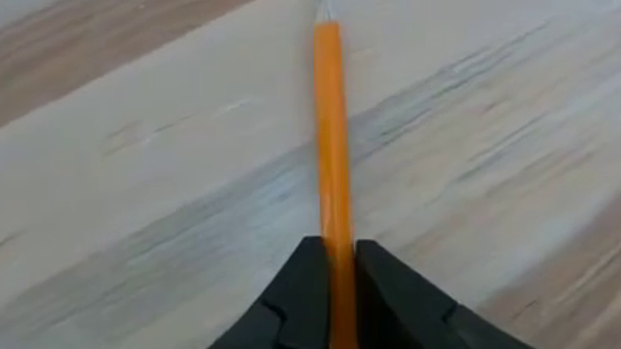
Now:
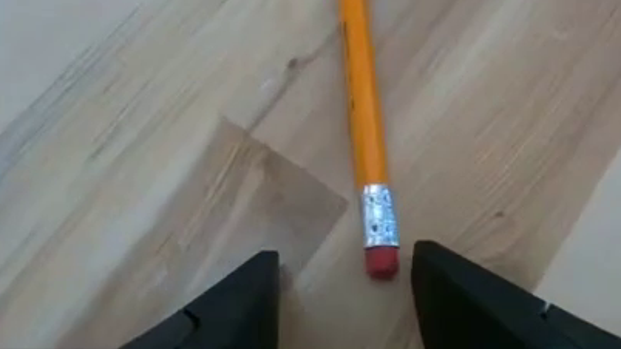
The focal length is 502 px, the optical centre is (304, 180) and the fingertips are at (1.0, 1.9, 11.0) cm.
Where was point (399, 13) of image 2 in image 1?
out of view
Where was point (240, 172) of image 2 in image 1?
out of view
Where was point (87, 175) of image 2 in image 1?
[453, 190]
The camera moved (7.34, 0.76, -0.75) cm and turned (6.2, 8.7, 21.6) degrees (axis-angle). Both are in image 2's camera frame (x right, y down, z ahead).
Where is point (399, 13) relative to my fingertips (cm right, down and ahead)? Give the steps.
In image 1: out of view, so can't triangulate
Depth by eye ≈ 13.7 cm
Right of the camera = (x - centre x) · depth / focal length = (399 - 304) · 13.7 / 502 = 2.6 cm
Down from the camera = (y - centre y) · depth / focal length = (13 - 180) · 13.7 / 502 = -4.6 cm
Offset = (right, down, depth) - fingertips = (2.6, -4.6, 13.7) - (1.0, 1.9, 11.0) = (1.6, -6.5, 2.7) cm
Would the fingertips close on that exact spot? no
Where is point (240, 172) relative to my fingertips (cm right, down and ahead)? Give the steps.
In image 1: out of view, so can't triangulate
Depth by eye ≈ 12.3 cm
Right of the camera = (x - centre x) · depth / focal length = (240 - 304) · 12.3 / 502 = -1.6 cm
Down from the camera = (y - centre y) · depth / focal length = (172 - 180) · 12.3 / 502 = -0.2 cm
Offset = (right, down, depth) - fingertips = (-1.6, -0.2, 12.3) - (1.0, 1.9, 11.0) = (-2.6, -2.1, 1.3) cm
Would the fingertips close on that exact spot? no
